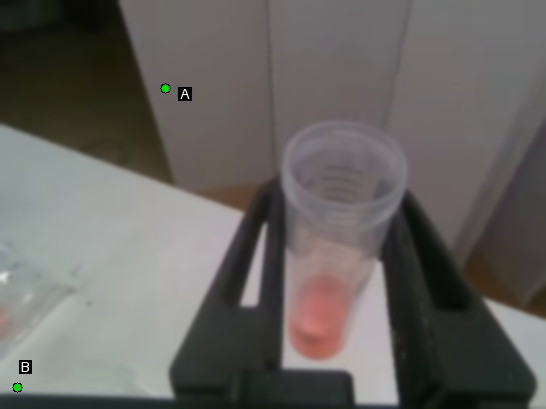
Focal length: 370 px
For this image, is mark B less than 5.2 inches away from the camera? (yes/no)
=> No.
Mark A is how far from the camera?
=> That's 47.9 inches.
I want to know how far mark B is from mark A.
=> Around 41.3 inches, point to point.
